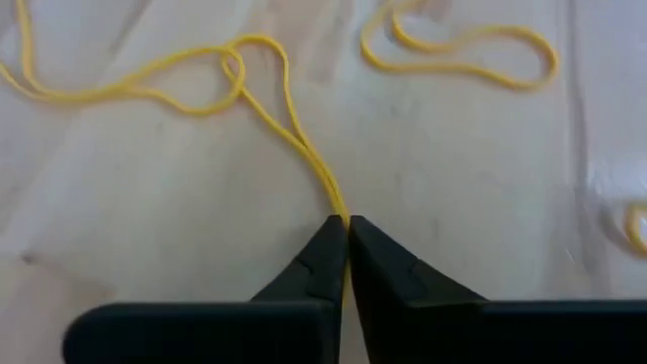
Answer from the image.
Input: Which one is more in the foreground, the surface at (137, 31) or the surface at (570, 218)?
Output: The surface at (570, 218) is closer to the camera.
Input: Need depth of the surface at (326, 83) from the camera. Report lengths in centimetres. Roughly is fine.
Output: That's 12 centimeters.
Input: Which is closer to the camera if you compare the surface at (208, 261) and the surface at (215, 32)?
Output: The closer one is the surface at (208, 261).
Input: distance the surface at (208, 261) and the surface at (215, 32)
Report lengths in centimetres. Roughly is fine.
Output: 9 centimeters or so.
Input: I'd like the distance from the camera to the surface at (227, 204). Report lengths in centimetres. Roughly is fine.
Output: It's about 11 centimeters away.
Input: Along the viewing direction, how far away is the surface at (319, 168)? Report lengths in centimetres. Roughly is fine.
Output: That's 11 centimeters.
